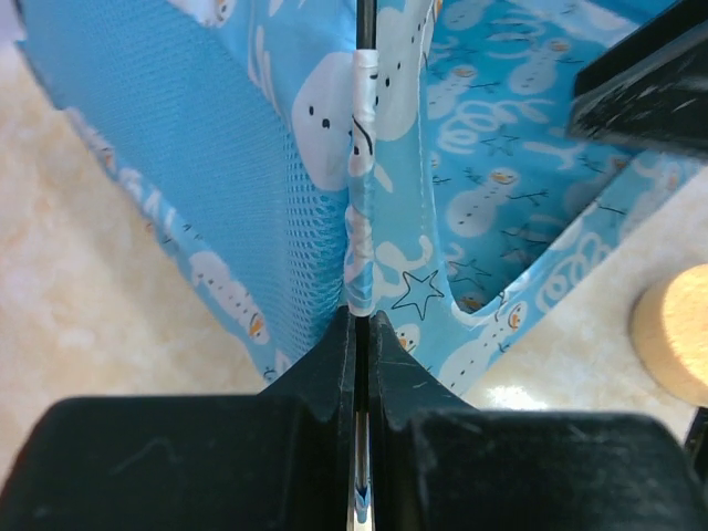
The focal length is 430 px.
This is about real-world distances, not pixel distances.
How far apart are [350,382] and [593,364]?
325 millimetres

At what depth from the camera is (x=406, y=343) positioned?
6.67 inches

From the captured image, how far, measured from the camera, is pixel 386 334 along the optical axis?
117 millimetres

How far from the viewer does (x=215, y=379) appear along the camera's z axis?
1.053 ft

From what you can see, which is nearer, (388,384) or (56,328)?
(388,384)

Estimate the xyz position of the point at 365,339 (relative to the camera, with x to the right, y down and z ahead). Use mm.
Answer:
(2, 19, 116)

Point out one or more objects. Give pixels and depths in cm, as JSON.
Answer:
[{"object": "dark pole", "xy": [363, 22], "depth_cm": 9.4}]

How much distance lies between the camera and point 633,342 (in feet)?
1.159

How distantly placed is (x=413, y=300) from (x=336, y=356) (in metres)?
0.065

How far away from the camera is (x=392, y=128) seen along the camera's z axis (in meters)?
0.117

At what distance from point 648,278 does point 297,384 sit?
0.396 meters

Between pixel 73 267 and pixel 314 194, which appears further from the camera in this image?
pixel 73 267

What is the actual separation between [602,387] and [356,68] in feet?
1.117

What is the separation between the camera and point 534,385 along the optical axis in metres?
0.335

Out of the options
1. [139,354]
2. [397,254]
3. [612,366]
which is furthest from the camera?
[612,366]

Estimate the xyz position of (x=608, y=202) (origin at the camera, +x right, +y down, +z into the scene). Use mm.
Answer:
(125, -32, 215)

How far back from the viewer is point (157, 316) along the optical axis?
1.100 feet

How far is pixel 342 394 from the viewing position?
3.10 inches
